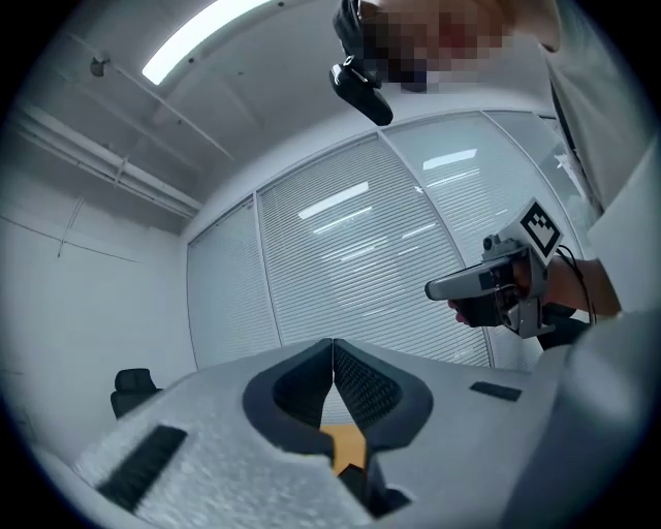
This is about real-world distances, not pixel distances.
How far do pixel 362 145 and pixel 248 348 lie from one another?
1658 mm

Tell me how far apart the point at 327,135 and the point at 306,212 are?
0.75 m

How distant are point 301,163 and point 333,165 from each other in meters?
0.26

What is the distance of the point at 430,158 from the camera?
803 mm

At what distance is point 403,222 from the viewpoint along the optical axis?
78.6 cm

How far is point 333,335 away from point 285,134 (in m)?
1.80

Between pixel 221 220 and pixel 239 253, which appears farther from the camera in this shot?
pixel 221 220

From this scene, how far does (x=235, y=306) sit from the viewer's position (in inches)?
39.65

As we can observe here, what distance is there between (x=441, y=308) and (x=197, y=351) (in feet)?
6.29

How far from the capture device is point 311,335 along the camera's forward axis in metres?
0.82

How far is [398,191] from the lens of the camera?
827mm

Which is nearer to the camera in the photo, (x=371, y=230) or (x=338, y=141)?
(x=371, y=230)

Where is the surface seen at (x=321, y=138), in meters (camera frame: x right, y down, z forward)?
(-0.078, -1.045, 1.097)

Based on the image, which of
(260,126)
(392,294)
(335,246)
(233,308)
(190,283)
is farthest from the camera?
(260,126)

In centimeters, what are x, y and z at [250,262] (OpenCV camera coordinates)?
(-57.2, -0.7, 103.6)

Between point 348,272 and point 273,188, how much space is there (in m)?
0.92

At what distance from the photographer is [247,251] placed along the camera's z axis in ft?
3.51

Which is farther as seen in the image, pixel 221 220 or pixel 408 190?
pixel 221 220

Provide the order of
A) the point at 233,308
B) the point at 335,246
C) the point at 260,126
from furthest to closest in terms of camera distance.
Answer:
the point at 260,126, the point at 233,308, the point at 335,246

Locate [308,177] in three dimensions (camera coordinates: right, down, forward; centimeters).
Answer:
(-16.7, -63.9, 105.4)

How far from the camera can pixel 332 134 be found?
1079mm

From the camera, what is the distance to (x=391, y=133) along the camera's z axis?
36.34 inches

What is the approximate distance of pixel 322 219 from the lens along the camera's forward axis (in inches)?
36.96
